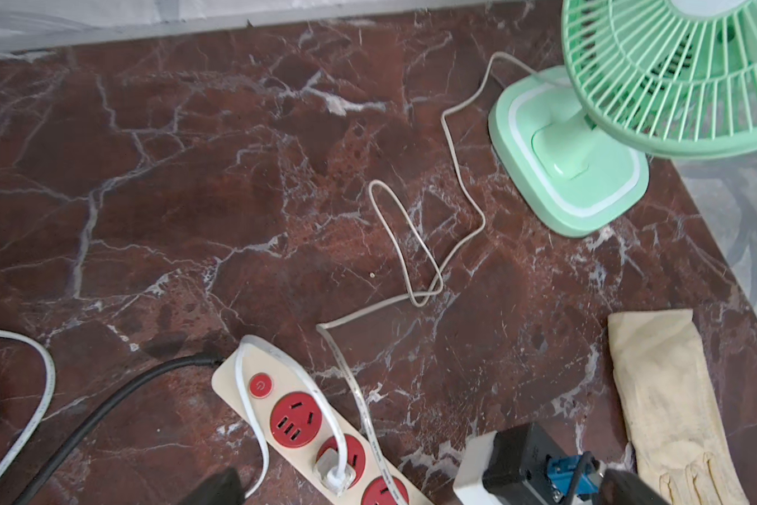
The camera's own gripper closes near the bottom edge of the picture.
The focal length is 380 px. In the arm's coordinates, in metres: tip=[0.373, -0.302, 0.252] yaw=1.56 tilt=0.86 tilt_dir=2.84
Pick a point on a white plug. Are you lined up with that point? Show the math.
White plug: at (337, 482)
Where the gripper would land if lowered vertically: (333, 446)
Error right in the picture: about 0.003 m
Error up in the picture: about -0.021 m
Picture right, in the arm's axes = (cos(yaw), sin(yaw)) = (cos(1.56), sin(1.56)) = (0.011, 1.000)
Picture up, in the arm's axes = (-sin(yaw), cos(yaw)) = (-1.000, 0.011)
Move = error right * picture right + error up * picture up = 0.003 * (0.011, 1.000) + (-0.021) * (-1.000, 0.011) = (0.021, 0.003) m
Target = tip + move = (0.373, -0.302) + (0.021, 0.003) = (0.394, -0.299) m
Length of the move = sqrt(0.021^2 + 0.003^2) = 0.021 m
Lined up (within 0.02 m)? 0.021 >= 0.02, so no
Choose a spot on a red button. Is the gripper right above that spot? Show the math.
Red button: at (262, 382)
Where the gripper would land if lowered vertically: (333, 446)
Error right in the picture: about -0.054 m
Error up in the picture: about 0.042 m
Picture right, in the arm's axes = (cos(yaw), sin(yaw)) = (cos(1.56), sin(1.56)) = (0.011, 1.000)
Picture up, in the arm's axes = (-sin(yaw), cos(yaw)) = (-1.000, 0.011)
Move = error right * picture right + error up * picture up = -0.054 * (0.011, 1.000) + 0.042 * (-1.000, 0.011) = (-0.043, -0.054) m
Target = tip + move = (0.373, -0.302) + (-0.043, -0.054) = (0.330, -0.356) m
Length of the move = sqrt((-0.043)^2 + (-0.054)^2) = 0.069 m
Lined up (within 0.02 m)? 0.069 >= 0.02, so no
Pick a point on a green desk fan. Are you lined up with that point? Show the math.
Green desk fan: at (724, 46)
Where the gripper would land if lowered vertically: (333, 446)
Error right in the picture: about 0.212 m
Error up in the picture: about 0.226 m
Picture right, in the arm's axes = (cos(yaw), sin(yaw)) = (cos(1.56), sin(1.56)) = (0.011, 1.000)
Picture up, in the arm's axes = (-sin(yaw), cos(yaw)) = (-1.000, 0.011)
Move = error right * picture right + error up * picture up = 0.212 * (0.011, 1.000) + 0.226 * (-1.000, 0.011) = (-0.224, 0.214) m
Target = tip + move = (0.373, -0.302) + (-0.224, 0.214) = (0.149, -0.088) m
Length of the move = sqrt((-0.224)^2 + 0.214^2) = 0.310 m
Lined up (within 0.02 m)? 0.310 >= 0.02, so no
